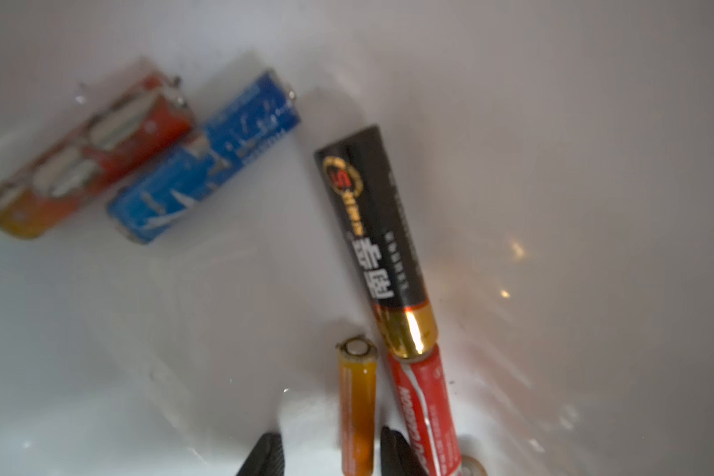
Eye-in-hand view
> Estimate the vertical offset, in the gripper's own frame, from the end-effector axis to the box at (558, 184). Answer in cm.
up by 7.4
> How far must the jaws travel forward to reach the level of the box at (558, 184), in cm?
1.3
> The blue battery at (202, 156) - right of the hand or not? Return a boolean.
False
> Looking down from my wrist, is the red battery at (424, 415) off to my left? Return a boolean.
False
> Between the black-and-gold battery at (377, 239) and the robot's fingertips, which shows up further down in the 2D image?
The robot's fingertips
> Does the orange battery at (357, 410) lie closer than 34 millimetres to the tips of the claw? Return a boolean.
True
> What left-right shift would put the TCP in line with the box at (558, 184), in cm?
right by 5.5
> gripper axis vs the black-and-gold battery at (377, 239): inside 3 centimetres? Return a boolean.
False
